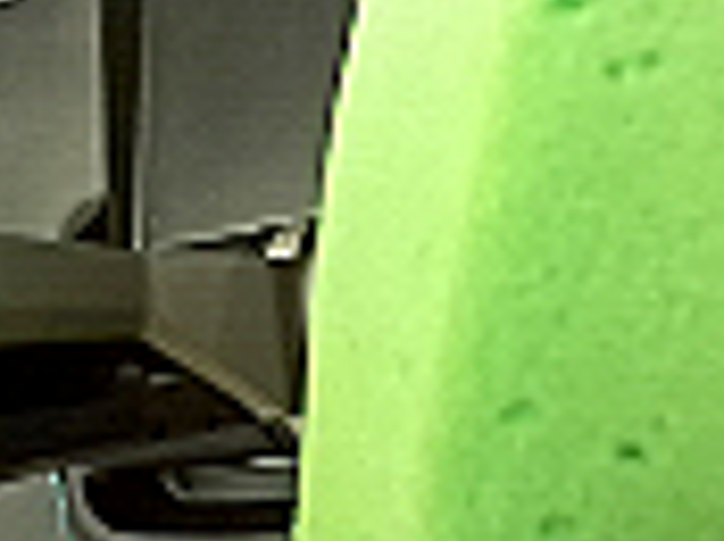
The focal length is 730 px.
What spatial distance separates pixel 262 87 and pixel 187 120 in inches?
2.51

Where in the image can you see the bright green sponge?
(678, 287)

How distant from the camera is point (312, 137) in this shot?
1.636ft

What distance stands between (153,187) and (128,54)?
0.354 ft

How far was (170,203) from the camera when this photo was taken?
0.53m

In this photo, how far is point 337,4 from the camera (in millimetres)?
521

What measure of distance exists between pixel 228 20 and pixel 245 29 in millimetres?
18

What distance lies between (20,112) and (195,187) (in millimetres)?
154

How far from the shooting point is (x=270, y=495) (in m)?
0.47

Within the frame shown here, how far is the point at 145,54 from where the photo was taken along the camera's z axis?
0.57 meters

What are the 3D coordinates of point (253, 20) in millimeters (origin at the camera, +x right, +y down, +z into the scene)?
(-79, -184, 547)

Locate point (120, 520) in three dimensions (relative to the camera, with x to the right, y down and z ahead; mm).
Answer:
(-150, 155, 448)

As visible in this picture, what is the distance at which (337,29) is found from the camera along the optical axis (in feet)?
1.69

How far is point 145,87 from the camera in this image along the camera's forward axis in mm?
567

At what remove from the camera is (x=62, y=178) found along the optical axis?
533mm
